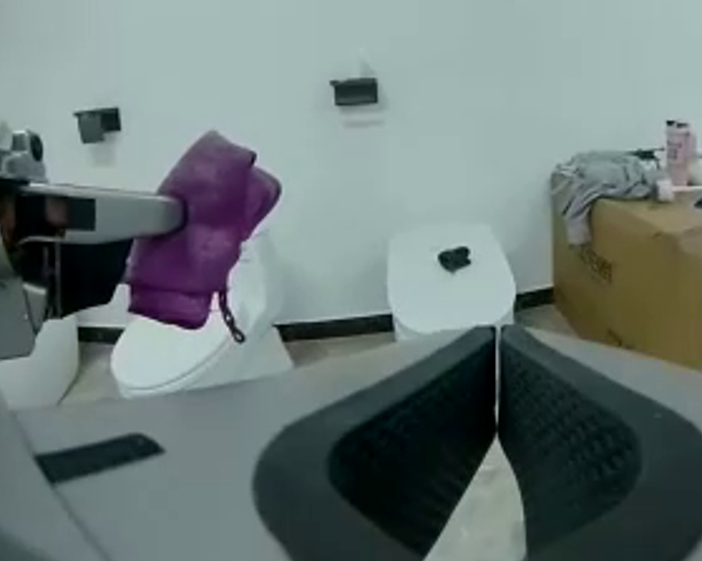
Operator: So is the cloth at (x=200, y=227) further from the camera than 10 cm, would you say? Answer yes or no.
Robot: yes
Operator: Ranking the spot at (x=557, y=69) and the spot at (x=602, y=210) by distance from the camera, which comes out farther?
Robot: spot at (x=557, y=69)
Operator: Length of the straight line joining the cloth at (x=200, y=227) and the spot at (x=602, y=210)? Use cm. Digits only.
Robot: 114.7
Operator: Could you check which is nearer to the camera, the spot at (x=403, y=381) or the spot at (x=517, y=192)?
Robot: spot at (x=403, y=381)
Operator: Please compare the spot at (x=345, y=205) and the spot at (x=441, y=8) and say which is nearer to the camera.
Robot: spot at (x=441, y=8)
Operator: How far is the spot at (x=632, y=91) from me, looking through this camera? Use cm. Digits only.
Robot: 116.7
